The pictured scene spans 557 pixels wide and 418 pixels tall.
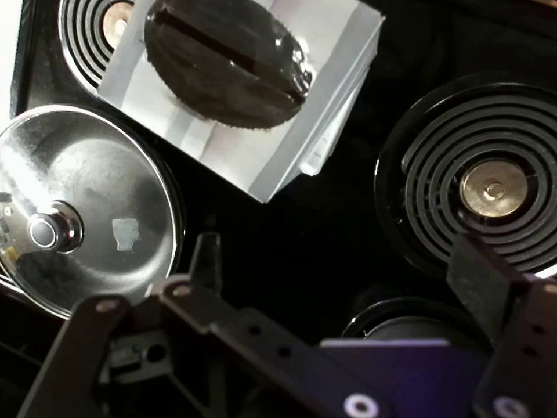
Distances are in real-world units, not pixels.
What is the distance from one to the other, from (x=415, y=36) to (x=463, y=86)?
6.9 centimetres

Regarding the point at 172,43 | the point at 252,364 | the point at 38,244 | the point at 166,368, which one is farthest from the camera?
the point at 38,244

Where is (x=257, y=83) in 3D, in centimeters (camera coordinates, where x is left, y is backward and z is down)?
(1.0, -19.8, -5.8)

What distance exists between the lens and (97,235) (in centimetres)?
56.3

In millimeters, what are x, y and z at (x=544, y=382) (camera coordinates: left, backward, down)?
(-48, -79, 31)

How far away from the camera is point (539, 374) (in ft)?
0.269

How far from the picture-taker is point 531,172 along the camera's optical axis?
0.441 m

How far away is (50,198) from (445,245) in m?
0.487

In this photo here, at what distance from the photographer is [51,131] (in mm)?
481

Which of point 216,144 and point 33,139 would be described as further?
point 33,139

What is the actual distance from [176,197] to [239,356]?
15.61 inches

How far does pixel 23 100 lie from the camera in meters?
0.532

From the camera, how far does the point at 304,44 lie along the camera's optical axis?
20.7 centimetres

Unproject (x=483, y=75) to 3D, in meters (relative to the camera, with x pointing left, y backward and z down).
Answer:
(-0.202, -0.432, -0.132)

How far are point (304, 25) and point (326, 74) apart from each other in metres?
0.025

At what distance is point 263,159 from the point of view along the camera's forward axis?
0.220 m

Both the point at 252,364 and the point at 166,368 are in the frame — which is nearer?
the point at 252,364

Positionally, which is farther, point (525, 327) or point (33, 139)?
point (33, 139)

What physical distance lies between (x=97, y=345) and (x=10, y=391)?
521mm

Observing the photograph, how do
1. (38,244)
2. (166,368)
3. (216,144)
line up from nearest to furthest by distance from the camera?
(166,368), (216,144), (38,244)

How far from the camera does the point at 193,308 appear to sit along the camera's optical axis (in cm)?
10.8

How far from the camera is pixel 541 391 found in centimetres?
7.6
